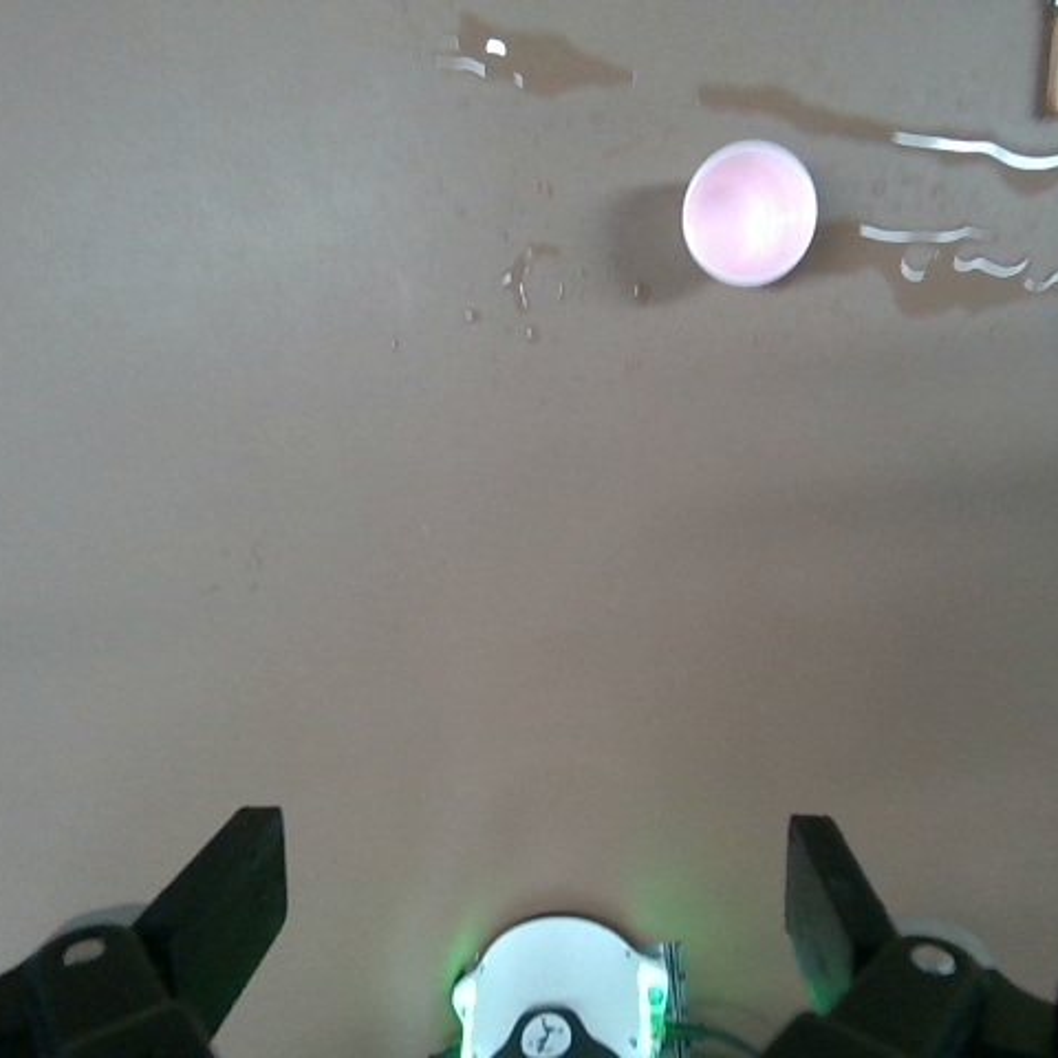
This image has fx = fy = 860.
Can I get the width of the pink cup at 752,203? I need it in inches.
3.1 inches, roughly.
